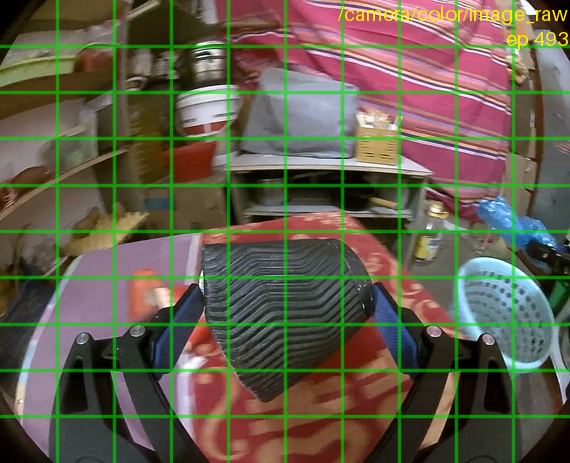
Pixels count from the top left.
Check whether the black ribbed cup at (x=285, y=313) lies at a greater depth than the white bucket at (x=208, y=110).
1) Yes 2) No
2

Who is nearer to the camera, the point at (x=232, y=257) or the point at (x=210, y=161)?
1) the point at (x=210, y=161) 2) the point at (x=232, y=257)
2

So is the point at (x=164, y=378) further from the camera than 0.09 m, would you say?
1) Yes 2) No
1

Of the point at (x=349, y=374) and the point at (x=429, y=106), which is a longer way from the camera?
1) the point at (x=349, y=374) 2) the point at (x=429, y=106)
2

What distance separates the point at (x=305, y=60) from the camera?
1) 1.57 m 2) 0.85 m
2

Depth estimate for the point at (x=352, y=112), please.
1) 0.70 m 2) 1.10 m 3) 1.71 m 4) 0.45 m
1

